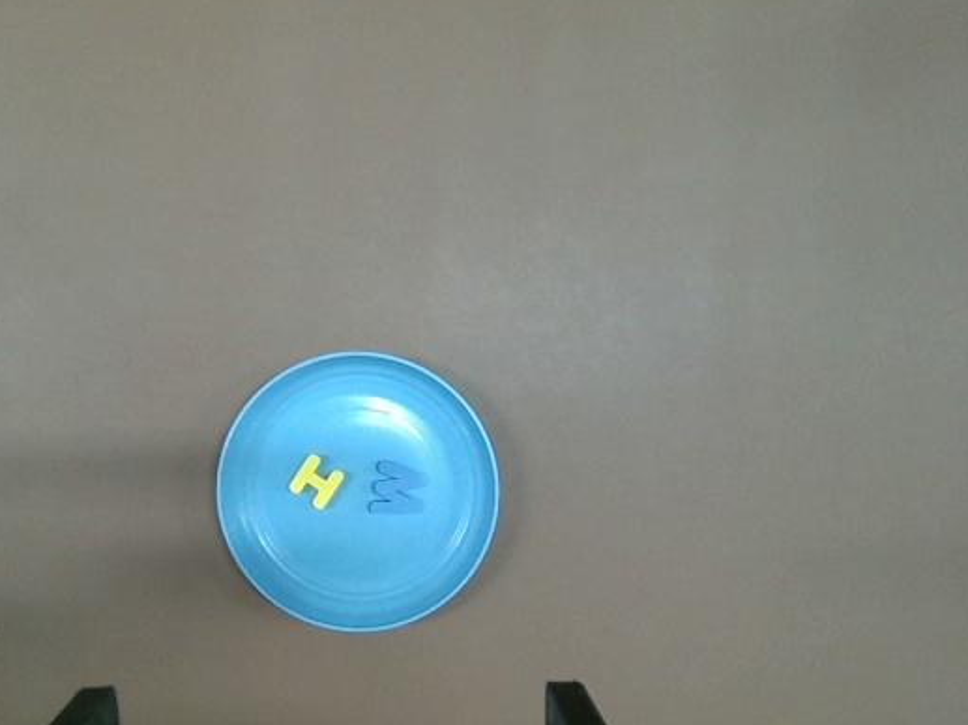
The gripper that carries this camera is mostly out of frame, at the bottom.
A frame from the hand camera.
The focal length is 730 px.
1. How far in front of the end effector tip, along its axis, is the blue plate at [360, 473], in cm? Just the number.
35.9
